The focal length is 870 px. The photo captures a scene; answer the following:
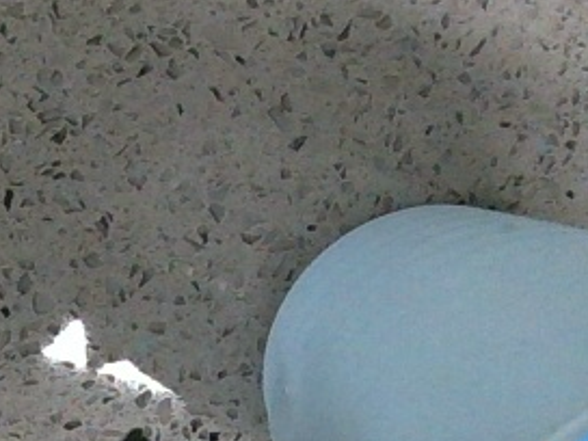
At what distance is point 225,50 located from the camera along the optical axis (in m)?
0.136

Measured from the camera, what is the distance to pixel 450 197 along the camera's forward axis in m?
0.155

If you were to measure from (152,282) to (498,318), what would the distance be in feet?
0.209

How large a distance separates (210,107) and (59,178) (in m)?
0.026

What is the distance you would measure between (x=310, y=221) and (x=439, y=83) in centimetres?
3.1

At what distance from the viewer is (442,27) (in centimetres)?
14.9

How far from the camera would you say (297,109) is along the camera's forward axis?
0.142 m

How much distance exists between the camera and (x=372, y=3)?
0.471ft

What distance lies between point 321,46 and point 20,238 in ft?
0.184

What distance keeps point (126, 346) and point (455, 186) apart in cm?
6.2

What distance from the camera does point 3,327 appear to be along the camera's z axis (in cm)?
13.0

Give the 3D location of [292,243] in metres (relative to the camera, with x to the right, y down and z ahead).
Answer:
(0.000, 0.004, 0.146)

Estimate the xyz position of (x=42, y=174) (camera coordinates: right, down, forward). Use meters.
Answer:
(-0.038, -0.007, 0.128)

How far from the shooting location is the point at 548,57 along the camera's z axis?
0.157m

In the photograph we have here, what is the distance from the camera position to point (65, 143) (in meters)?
0.129

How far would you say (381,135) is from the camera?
14.8cm

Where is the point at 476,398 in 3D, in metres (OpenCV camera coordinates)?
(0.016, 0.016, 0.080)
